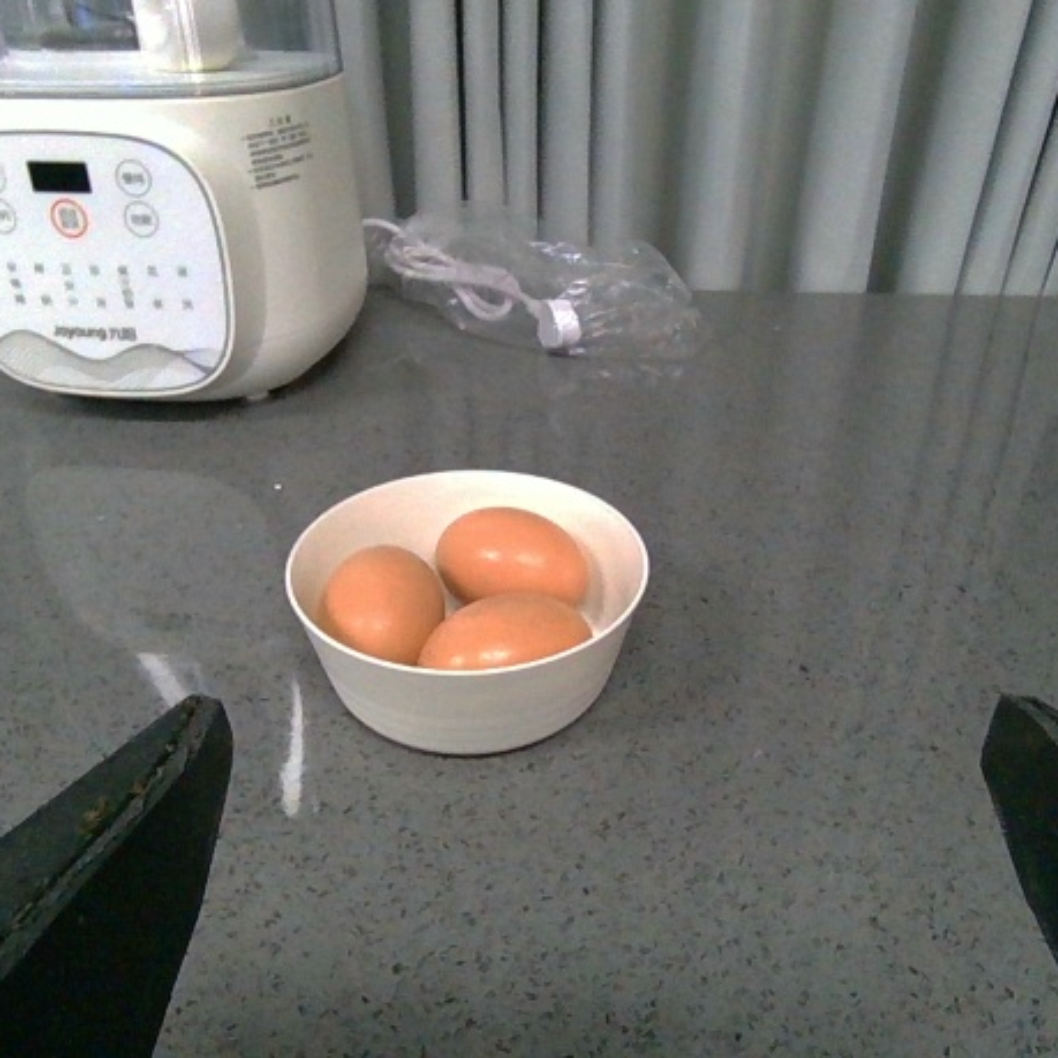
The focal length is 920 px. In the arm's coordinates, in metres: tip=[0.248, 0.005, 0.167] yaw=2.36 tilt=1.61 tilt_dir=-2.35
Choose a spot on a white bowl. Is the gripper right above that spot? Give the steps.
White bowl: at (515, 706)
Where the gripper would land: below the image
Error right in the image ~ -0.010 m
Error up in the image ~ 0.132 m
Image right, in the arm's axes = (cos(yaw), sin(yaw)) = (cos(2.36), sin(2.36)) = (-0.710, 0.704)
Image up, in the arm's axes = (-sin(yaw), cos(yaw)) = (-0.704, -0.710)
Move = error right * image right + error up * image up = -0.010 * (-0.710, 0.704) + 0.132 * (-0.704, -0.710) = (-0.086, -0.101) m
New position = tip + move = (0.248, 0.005) + (-0.086, -0.101) = (0.162, -0.096) m
Length of the move = sqrt((-0.086)**2 + (-0.101)**2) = 0.133 m
Lined up (within 0.02 m)? 0.133 >= 0.02, so no
